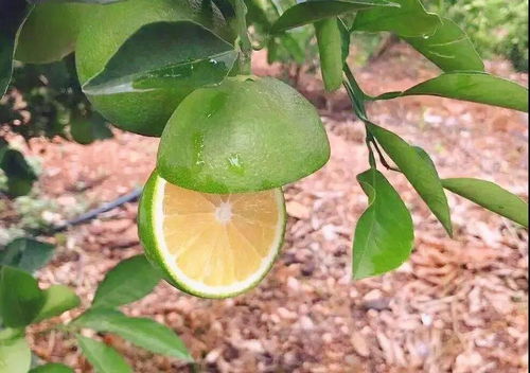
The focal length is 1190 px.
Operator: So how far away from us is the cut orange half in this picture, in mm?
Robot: 621
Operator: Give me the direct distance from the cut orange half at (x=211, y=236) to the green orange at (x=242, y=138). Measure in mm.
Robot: 138
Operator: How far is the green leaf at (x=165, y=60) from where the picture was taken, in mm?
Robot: 456
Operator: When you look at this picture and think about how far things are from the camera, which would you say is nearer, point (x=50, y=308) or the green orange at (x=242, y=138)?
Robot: green orange at (x=242, y=138)
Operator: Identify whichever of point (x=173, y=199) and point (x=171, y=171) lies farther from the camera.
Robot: point (x=173, y=199)
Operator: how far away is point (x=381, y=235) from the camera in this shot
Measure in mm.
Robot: 517
